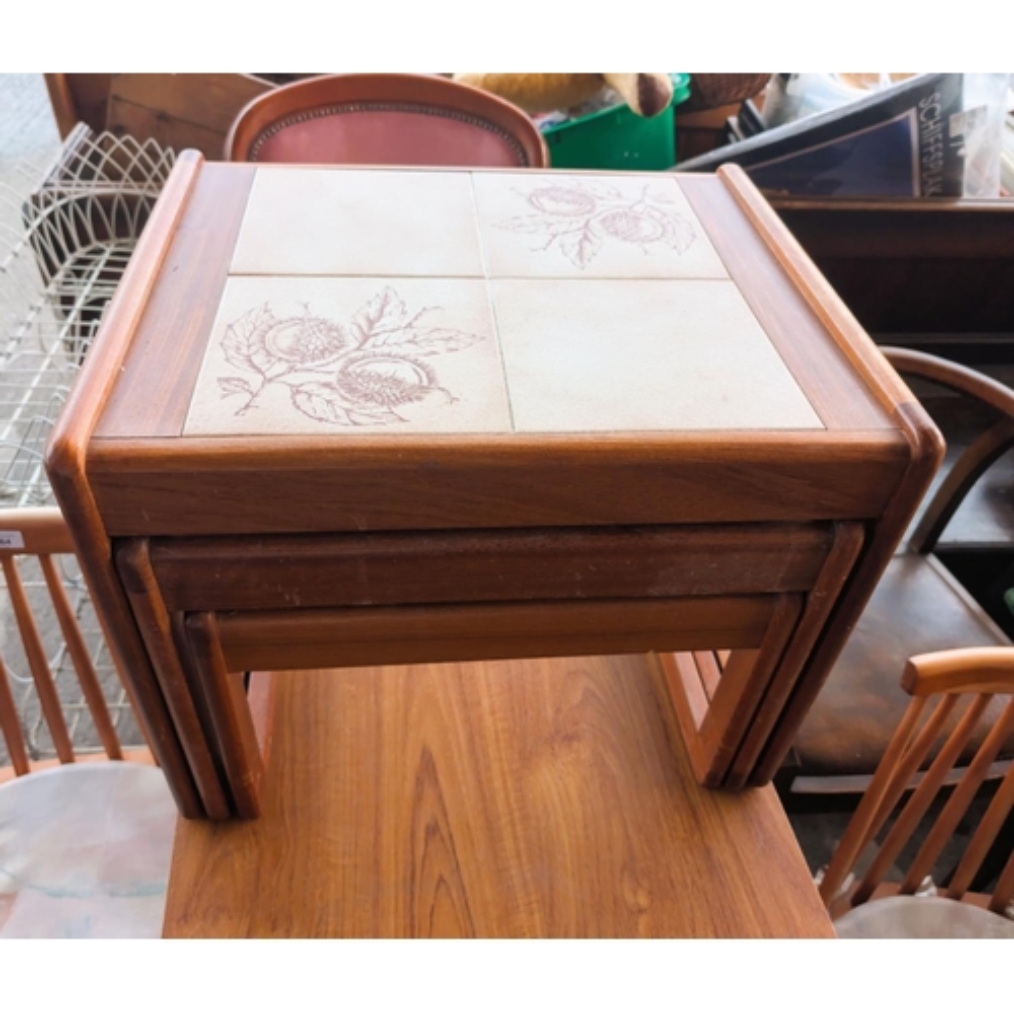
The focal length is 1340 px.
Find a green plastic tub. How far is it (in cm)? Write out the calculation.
Pixel: (617, 136)
Edges: (550, 153), (674, 124)
Size in pixels = sqrt((674 - 550)**2 + (153 - 124)**2) = 127 px
Real size ~ 19.0 cm
Depth = focal length * real size / size in pixels = 1340 * 19.0 / 127 = 200.5 cm
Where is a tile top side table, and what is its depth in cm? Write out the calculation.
Pixel: (479, 445)
Edges: (53, 445), (935, 451)
Size in pixels = sqrt((935 - 53)**2 + (451 - 445)**2) = 882 px
Real size ~ 61.1 cm
Depth = focal length * real size / size in pixels = 1340 * 61.1 / 882 = 92.8 cm
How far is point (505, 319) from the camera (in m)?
0.971
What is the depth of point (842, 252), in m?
1.829
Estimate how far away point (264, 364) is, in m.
0.909
